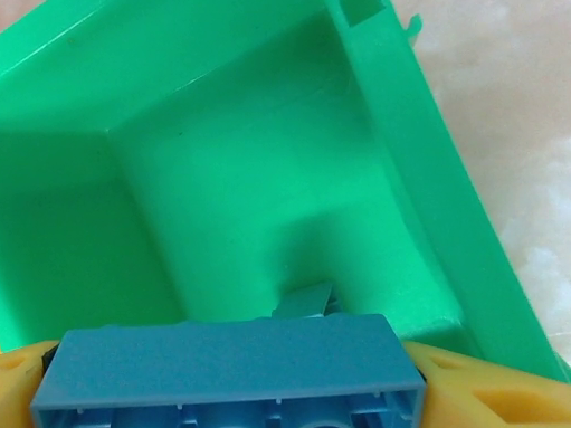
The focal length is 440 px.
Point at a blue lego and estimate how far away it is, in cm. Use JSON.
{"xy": [227, 371], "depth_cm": 6.9}
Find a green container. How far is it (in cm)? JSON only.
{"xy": [205, 169], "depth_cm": 17.2}
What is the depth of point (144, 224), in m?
0.181
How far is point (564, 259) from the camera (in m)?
0.138
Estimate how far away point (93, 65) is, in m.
0.117
